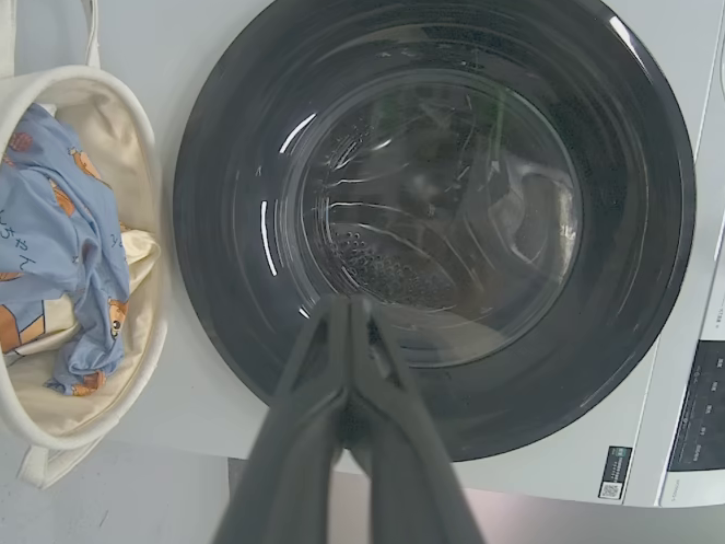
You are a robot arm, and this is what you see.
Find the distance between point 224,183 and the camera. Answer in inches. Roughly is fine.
21 inches
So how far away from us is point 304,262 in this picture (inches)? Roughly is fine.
23 inches
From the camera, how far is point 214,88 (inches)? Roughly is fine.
19 inches
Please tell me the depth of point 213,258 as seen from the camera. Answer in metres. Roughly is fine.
0.54 metres
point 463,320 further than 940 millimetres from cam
no
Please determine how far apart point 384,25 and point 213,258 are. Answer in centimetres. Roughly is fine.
28 centimetres
